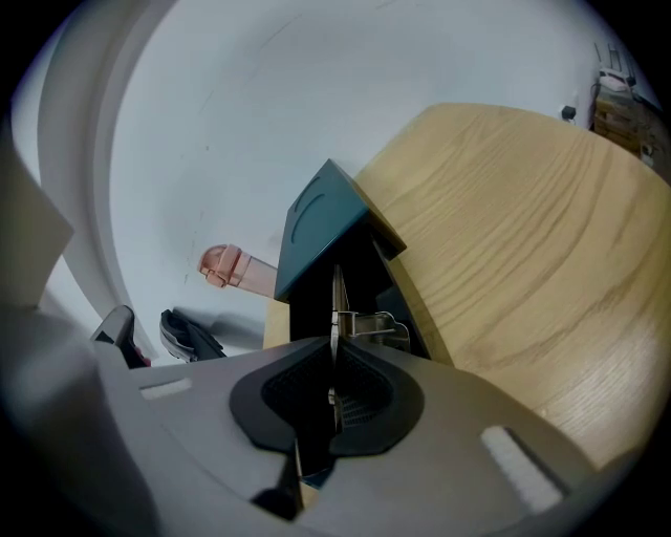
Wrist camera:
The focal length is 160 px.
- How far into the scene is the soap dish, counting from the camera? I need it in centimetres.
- I can't spot any soap dish.
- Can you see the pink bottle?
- Yep
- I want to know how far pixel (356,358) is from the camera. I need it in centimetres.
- 8.0 centimetres
